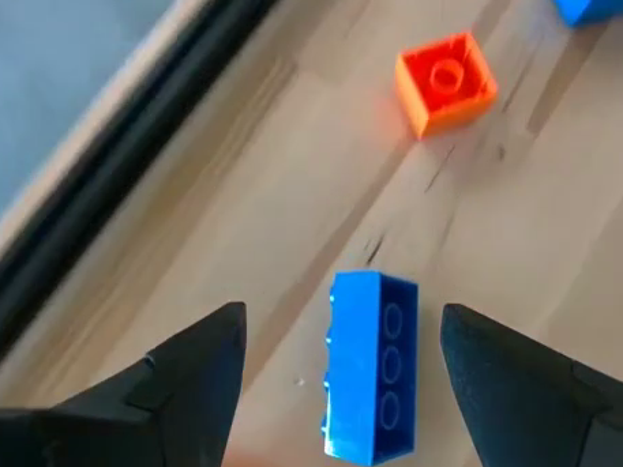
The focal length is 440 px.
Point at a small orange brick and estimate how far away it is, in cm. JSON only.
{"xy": [446, 82], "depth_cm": 18.4}
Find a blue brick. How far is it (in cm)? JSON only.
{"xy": [371, 364], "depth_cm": 14.9}
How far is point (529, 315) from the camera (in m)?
0.182
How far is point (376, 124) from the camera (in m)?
0.202
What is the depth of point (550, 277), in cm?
18.5
